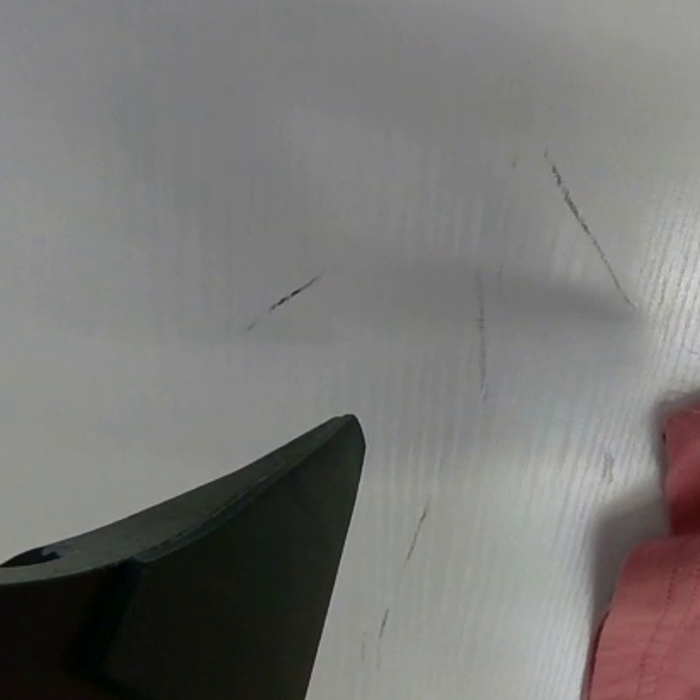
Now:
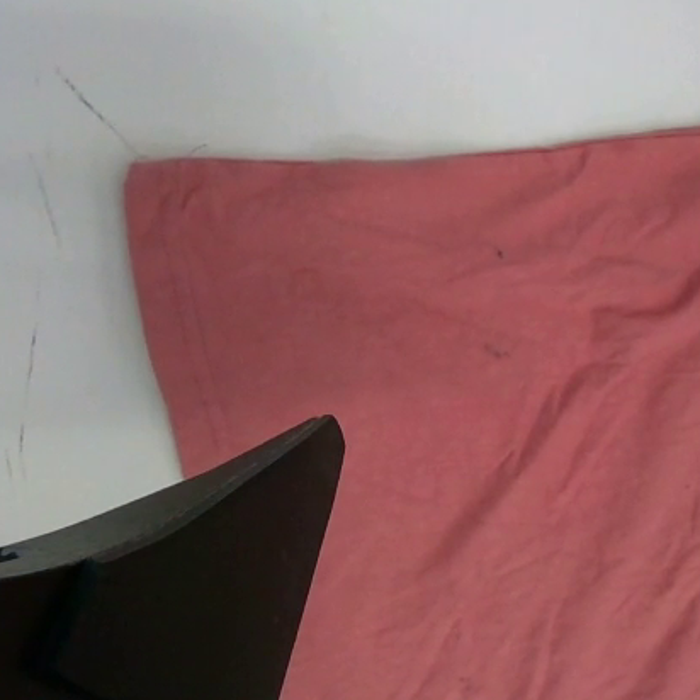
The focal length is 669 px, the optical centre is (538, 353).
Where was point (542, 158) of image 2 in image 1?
out of view
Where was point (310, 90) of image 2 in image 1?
out of view
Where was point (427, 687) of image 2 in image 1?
out of view
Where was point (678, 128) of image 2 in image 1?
out of view
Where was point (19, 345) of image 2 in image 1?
[400, 518]
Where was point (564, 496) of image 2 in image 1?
out of view
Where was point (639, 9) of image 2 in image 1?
out of view
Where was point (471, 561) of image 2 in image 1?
out of view
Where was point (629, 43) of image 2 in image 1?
out of view
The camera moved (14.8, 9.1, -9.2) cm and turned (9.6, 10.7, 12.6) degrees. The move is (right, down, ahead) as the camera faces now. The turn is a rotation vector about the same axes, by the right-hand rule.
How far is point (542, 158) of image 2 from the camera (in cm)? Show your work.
Same point in image 1: out of view, so can't triangulate
Depth: about 31.0 cm
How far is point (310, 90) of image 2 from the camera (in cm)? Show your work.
Same point in image 1: out of view, so can't triangulate
Depth: about 28.0 cm
